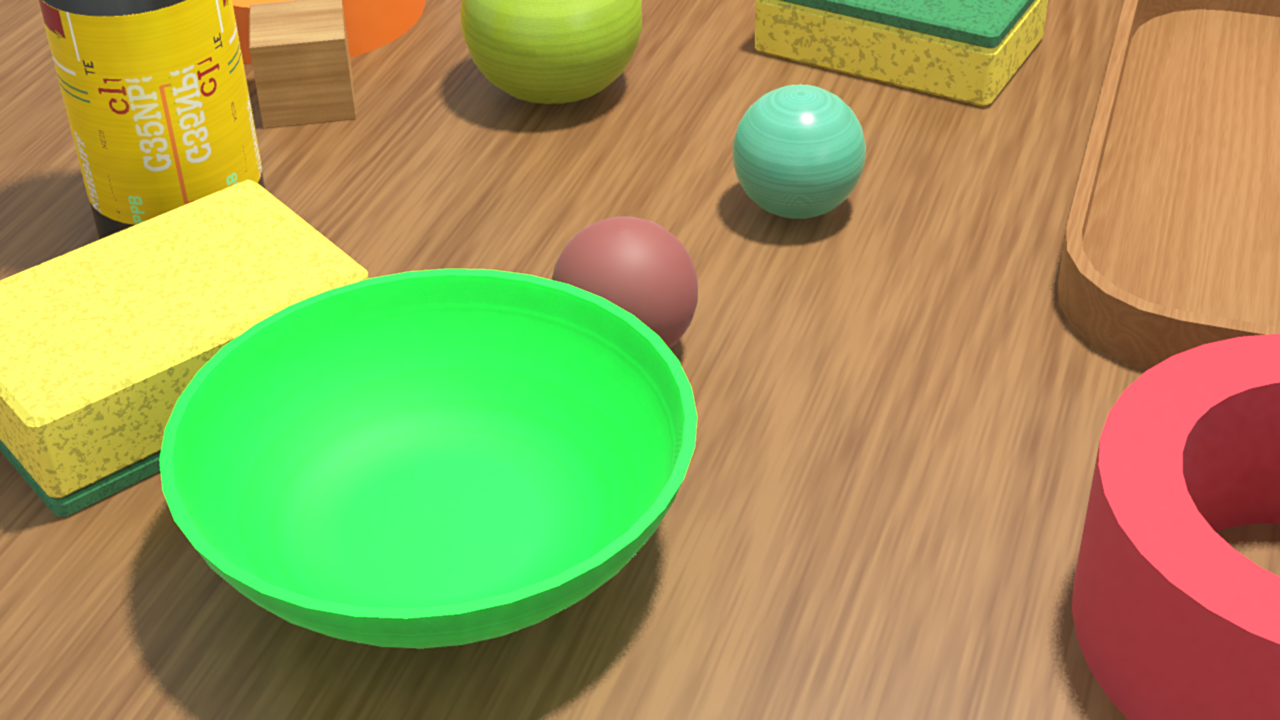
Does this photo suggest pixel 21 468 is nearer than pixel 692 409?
No

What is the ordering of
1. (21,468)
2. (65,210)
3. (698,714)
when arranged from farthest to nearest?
1. (65,210)
2. (21,468)
3. (698,714)

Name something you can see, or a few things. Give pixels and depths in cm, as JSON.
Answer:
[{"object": "bowl", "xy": [430, 455], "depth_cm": 48.5}, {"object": "cube", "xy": [301, 62], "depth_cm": 61.8}]

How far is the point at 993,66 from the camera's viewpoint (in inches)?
24.47

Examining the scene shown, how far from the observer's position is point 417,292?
0.492 meters

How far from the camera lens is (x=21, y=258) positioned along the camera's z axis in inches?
22.49

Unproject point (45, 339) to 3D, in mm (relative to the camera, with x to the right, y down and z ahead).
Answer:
(-161, -6, 480)

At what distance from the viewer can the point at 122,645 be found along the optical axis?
43.8cm

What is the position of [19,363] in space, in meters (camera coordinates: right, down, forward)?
(-0.165, 0.001, 0.472)

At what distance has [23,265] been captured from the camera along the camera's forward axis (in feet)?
1.864

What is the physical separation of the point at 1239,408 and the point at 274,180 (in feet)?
1.079

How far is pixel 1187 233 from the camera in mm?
563

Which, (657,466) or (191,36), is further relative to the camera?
(191,36)

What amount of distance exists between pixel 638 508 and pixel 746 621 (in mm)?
39

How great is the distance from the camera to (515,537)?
1.507 ft

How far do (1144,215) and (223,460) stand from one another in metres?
0.302

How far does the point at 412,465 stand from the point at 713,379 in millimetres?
92

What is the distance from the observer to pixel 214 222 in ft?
1.716
